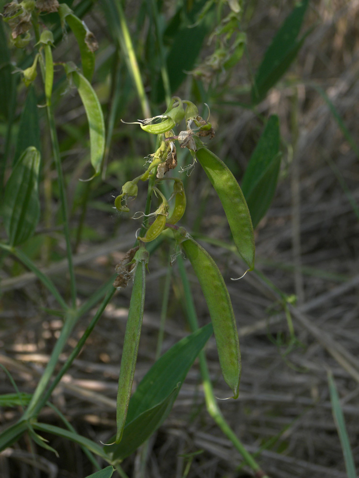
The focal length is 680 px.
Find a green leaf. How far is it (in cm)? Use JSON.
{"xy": [158, 392], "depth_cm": 30.4}
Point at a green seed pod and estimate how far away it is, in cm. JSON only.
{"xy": [218, 310], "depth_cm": 25.6}
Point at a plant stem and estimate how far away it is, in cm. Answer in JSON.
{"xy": [62, 200], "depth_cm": 31.9}
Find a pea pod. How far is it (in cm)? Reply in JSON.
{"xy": [131, 341], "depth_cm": 24.4}
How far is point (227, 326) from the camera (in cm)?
25.5
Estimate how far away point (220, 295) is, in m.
0.256
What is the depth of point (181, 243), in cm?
26.1
